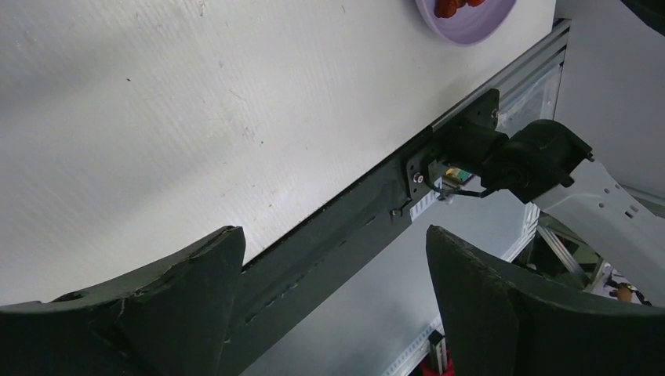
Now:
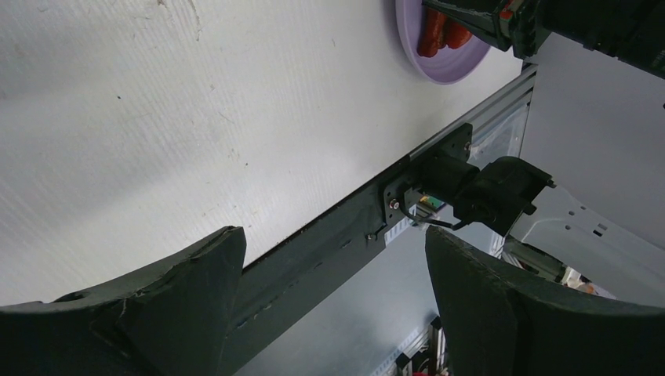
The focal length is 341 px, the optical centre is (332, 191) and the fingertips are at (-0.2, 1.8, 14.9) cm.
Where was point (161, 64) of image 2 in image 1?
[167, 43]
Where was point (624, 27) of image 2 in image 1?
out of view
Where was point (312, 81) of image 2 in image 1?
[324, 52]
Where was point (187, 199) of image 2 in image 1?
[206, 180]
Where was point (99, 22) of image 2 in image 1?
[102, 4]
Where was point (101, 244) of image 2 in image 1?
[127, 227]
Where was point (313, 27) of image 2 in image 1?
out of view
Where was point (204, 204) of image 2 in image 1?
[222, 185]
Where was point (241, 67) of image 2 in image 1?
[249, 41]
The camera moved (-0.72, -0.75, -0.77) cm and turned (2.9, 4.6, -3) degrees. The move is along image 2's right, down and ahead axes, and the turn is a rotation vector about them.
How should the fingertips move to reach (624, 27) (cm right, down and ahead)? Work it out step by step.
Match in image 1: out of view, so can't triangulate
Estimated depth ≈ 21.4 cm
Right of the camera ≈ 18.9 cm
Down from the camera ≈ -10.6 cm
Offset = (right, down, depth) − fingertips = (18.9, -10.6, 21.4) − (-0.2, 1.8, 14.9) = (19.1, -12.4, 6.5) cm
Would the fingertips close on that exact spot? no
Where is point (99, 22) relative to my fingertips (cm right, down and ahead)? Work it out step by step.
Match in image 1: (102, 4)
Lens distortion: small
With the camera's turn undone = (102, 4) rotated by (-2.9, -4.6, 3) degrees = (77, 3)
Parallax in x = 77 − 99 = -22 px
Pixels from centre = 77 − 332 = -255 px
Depth = (focal length × move right − pixels from centre × move ahead) / parallax = (341 × (-0.72) − (-255) × (-0.77)) / (-22) = (-245.52 − 196.35) / (-22) = -441.87 / (-22) = 20.1 cm
Right of the camera = (x − centre x) × depth / focal length = (99 − 332) × 20.1 / 341 = -13.7 cm
Down from the camera = (y − centre y) × depth / focal length = (22 − 191) × 20.1 / 341 = -10.0 cm
Offset = (right, down, depth) − fingertips = (-13.7, -10.0, 20.1) − (-0.2, 1.8, 14.9) = (-13.5, -11.8, 5.2) cm
Would the fingertips close on that exact spot? no
